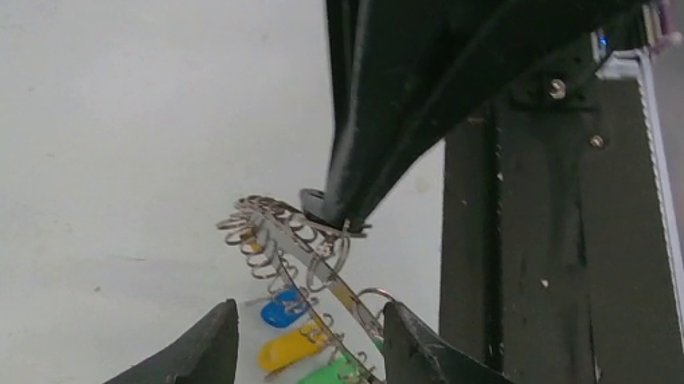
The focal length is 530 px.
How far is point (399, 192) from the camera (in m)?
0.416
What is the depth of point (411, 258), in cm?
39.2
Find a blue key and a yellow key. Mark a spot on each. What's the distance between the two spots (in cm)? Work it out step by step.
Blue key: pixel (278, 313), depth ≈ 37.3 cm
Yellow key: pixel (303, 341), depth ≈ 36.1 cm
Gap in the image plane ≈ 2.5 cm
Depth gap = 37.3 − 36.1 = 1.2 cm
Total distance = √(gap in the image plane² + depth gap²) = √(2.5² + 1.2²) = 2.8 cm
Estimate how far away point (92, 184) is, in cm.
43.0
